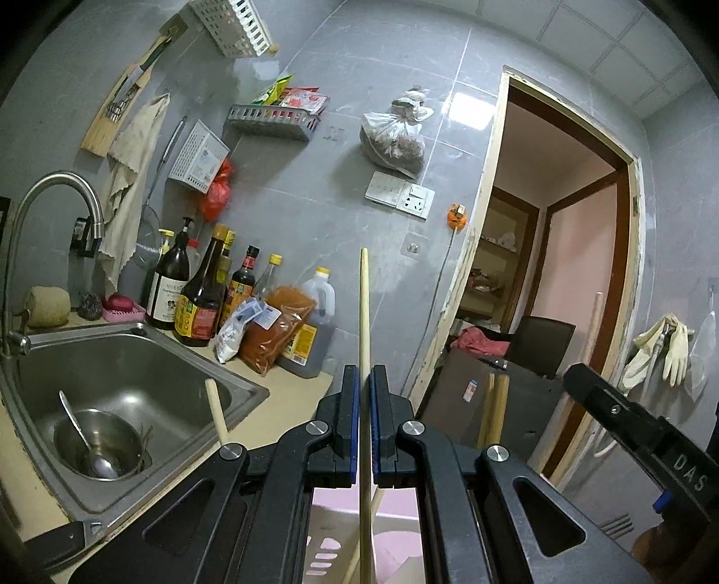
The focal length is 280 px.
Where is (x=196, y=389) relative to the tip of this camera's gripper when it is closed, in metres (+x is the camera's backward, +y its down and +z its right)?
(-0.305, 0.127, -0.310)

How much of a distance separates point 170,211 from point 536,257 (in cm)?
217.2

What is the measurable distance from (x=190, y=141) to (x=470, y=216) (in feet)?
2.47

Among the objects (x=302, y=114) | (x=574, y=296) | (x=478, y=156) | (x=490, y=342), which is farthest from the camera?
(x=490, y=342)

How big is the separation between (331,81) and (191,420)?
3.322 feet

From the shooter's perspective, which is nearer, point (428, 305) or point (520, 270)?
point (428, 305)

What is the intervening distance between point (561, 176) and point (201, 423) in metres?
2.46

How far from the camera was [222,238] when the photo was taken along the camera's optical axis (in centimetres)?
52.2

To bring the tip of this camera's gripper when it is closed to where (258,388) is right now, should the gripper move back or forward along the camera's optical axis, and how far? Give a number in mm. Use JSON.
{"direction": "forward", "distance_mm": 333}

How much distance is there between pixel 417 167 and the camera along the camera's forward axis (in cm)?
64.4

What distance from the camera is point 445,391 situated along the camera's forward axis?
4.504 ft

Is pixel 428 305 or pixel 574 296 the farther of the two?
pixel 574 296

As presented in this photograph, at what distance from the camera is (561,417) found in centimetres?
97.0

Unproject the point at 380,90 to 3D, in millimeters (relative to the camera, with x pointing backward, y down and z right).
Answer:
(-674, -664, 61)

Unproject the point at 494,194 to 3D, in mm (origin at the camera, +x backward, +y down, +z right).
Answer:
(-1849, -849, 1044)

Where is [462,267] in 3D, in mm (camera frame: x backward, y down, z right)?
(-693, -95, 269)

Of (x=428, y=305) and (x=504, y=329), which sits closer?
(x=428, y=305)

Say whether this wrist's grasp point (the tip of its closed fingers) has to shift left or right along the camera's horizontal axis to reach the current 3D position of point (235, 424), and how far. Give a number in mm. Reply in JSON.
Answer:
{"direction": "left", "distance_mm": 175}

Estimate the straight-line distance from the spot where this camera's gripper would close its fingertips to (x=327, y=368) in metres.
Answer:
0.59

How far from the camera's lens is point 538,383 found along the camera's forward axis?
1046mm

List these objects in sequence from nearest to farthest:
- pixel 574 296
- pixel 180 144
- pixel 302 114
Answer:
pixel 180 144
pixel 302 114
pixel 574 296

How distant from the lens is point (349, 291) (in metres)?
0.69

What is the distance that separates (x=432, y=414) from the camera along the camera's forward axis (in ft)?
4.63

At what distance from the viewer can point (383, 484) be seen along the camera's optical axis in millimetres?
64

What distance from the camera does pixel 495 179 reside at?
182.9cm

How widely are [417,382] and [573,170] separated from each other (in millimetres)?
1907

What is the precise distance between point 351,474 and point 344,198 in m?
0.70
